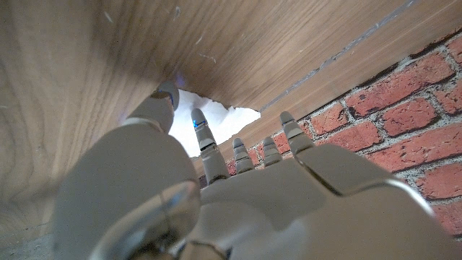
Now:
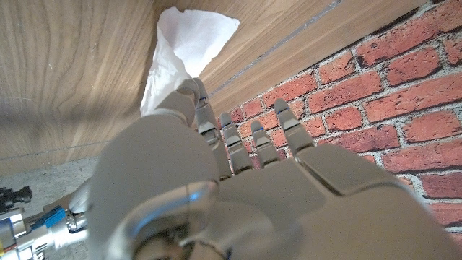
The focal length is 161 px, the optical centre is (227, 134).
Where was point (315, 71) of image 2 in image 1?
[307, 122]
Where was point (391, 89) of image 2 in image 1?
[392, 140]
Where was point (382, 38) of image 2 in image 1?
[369, 90]
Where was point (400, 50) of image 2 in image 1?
[390, 101]
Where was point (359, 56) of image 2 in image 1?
[350, 107]
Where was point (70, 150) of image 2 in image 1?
[42, 227]
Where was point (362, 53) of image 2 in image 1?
[352, 105]
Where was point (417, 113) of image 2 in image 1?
[428, 166]
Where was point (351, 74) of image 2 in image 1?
[346, 124]
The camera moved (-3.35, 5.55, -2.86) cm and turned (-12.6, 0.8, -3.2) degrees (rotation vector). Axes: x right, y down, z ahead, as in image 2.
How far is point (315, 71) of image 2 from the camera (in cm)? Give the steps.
Same point in image 1: (307, 122)
Lens distortion: small, but non-square pixels can throw off triangulation
Depth by eye ≈ 51.1 cm
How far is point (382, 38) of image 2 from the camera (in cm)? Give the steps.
Same point in image 1: (369, 90)
Lens distortion: small, but non-square pixels can throw off triangulation
Depth by eye ≈ 41.0 cm
